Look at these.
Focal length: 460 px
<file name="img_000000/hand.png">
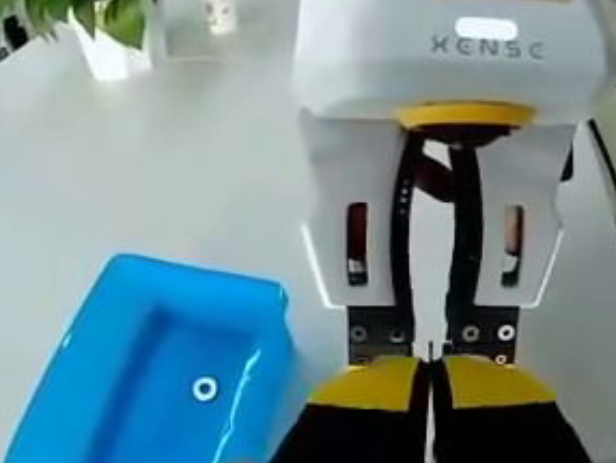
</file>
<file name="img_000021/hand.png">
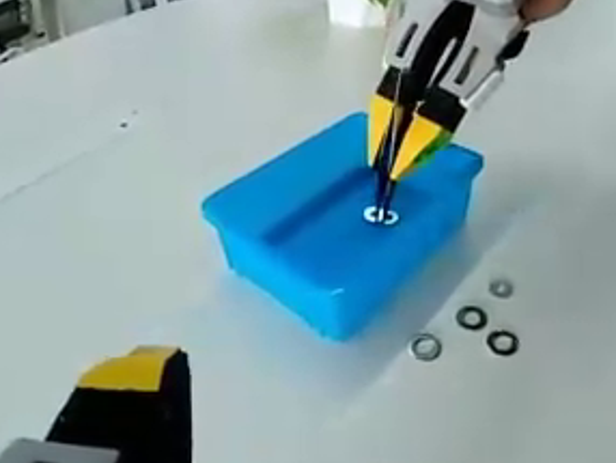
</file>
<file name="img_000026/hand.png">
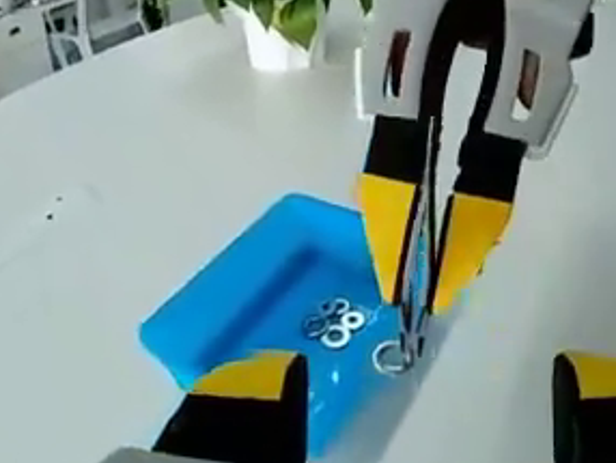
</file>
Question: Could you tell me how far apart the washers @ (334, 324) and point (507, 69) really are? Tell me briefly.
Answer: Just about 21.9 centimetres.

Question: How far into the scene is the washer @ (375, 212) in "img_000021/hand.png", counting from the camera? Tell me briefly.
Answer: The washer @ (375, 212) in "img_000021/hand.png" sits about 33.7 centimetres away.

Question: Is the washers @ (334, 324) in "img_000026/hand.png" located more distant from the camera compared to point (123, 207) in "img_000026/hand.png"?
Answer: No

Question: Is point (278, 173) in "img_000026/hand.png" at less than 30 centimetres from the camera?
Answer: No

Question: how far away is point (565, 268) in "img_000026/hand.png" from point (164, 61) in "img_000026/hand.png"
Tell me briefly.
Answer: About 82.6 centimetres, straight-line.

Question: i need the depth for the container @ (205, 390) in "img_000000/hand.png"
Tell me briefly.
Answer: The depth is 25.6 centimetres.

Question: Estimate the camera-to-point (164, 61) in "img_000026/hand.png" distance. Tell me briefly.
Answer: It's roughly 86.0 centimetres from the lens.

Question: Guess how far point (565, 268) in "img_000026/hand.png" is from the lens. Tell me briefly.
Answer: Somewhere near 32.0 centimetres.

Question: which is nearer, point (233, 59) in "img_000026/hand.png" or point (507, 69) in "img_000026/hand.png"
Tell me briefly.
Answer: It looks like point (507, 69) in "img_000026/hand.png" is nearer.

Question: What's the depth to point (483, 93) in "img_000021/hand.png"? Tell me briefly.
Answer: Around 25.5 centimetres.

